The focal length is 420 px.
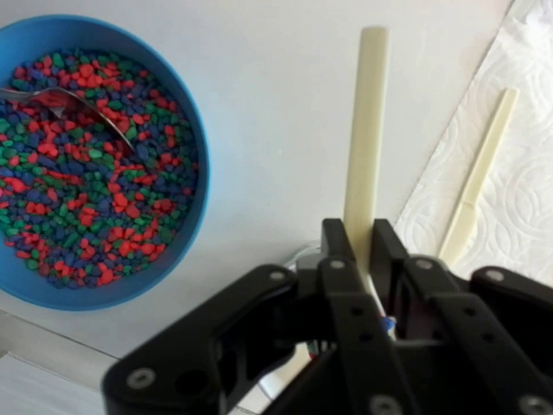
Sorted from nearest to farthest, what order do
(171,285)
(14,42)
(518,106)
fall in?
(14,42)
(518,106)
(171,285)

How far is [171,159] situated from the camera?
0.914 ft

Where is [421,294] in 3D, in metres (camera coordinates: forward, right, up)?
(0.111, 0.038, -0.023)

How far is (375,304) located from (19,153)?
27.1 cm

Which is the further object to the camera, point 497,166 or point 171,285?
point 171,285

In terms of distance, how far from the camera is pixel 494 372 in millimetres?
76

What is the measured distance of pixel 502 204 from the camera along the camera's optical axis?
302mm

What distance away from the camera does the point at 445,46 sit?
292mm

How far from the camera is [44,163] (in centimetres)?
28.4

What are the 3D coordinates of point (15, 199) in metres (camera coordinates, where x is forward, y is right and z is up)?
(0.292, -0.180, 0.005)

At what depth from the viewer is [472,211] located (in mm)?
303

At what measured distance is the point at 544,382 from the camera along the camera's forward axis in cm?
7.4

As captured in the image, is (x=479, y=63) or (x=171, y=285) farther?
(x=171, y=285)

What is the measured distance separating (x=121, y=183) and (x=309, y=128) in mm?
135

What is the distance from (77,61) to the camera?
0.269 metres

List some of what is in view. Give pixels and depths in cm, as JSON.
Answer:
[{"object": "white spoon", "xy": [367, 127], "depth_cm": 15.1}, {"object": "metal spoon", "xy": [17, 95], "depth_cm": 25.7}, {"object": "pale knife", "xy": [485, 155], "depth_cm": 29.8}, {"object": "paper towel", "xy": [544, 172], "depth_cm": 29.7}]

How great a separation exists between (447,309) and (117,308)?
0.960ft

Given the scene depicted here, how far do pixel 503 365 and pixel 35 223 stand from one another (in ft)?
0.969
